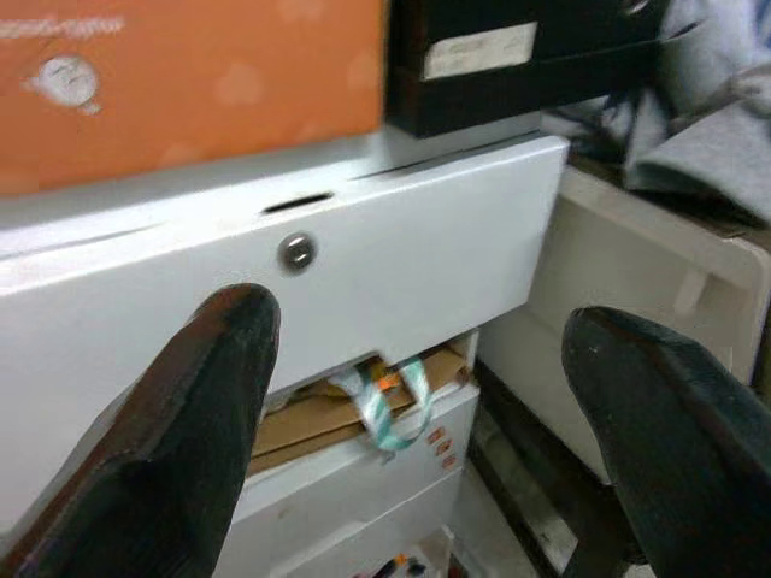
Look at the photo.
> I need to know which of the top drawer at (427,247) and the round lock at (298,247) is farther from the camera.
The top drawer, by depth.
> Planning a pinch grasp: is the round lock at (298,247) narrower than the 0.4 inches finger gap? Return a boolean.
False
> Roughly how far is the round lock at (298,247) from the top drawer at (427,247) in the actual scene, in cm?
Around 9.3 centimeters.
